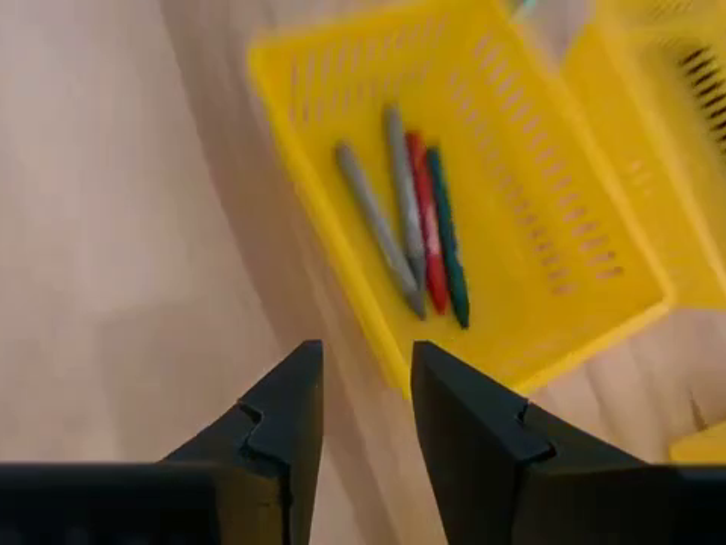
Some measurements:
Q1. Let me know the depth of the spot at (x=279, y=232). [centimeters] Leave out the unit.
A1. 21.6

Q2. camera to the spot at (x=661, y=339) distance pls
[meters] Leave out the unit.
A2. 0.255

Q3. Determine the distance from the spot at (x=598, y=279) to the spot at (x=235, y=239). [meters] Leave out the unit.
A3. 0.149

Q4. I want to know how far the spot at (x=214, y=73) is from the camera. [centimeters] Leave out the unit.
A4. 22.5

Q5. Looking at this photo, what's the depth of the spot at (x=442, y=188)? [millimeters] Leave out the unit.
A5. 231

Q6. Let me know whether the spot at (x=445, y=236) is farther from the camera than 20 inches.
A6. no

